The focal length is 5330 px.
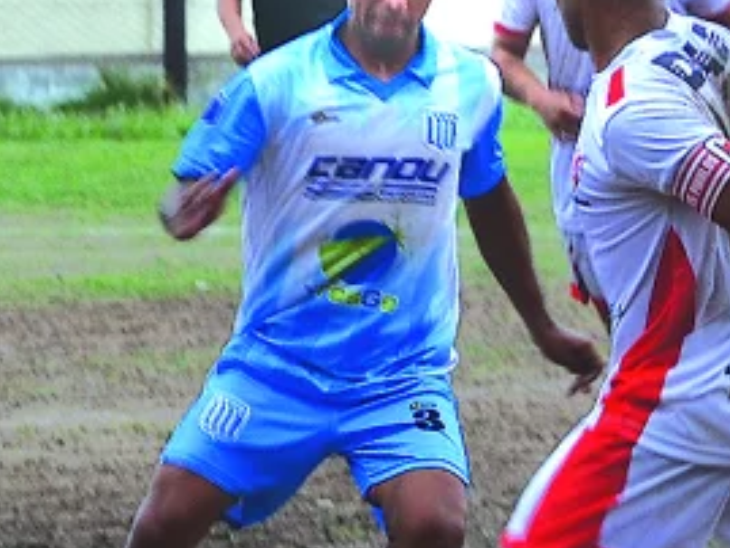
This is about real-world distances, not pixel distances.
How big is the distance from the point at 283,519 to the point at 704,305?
743cm

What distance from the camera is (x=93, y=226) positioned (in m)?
32.9

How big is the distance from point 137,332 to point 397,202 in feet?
43.8

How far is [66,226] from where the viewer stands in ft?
108

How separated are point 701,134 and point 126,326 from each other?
52.9ft

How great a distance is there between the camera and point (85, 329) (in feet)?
80.1

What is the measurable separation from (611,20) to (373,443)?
197cm

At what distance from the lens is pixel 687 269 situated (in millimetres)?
8809

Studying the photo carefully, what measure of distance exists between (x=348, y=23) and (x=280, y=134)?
36 centimetres

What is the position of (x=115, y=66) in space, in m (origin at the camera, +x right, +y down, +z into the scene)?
(-2.62, -2.18, 55.90)

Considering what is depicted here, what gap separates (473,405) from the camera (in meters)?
20.2

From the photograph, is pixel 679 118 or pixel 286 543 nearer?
pixel 679 118

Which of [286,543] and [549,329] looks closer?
[549,329]

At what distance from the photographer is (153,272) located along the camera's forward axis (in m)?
28.5

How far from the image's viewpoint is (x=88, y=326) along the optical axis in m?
24.6

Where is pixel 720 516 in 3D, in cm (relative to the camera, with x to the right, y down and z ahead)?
(60, 41, 900)

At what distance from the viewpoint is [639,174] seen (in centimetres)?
862

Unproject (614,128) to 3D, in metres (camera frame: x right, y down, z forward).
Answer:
(0.41, -0.24, 8.66)

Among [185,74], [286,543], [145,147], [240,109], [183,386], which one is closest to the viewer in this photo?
[240,109]

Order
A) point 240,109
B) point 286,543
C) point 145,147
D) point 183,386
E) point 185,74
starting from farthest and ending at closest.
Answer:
1. point 185,74
2. point 145,147
3. point 183,386
4. point 286,543
5. point 240,109

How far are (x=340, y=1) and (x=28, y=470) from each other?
4.79 meters

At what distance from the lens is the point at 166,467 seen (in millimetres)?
10674
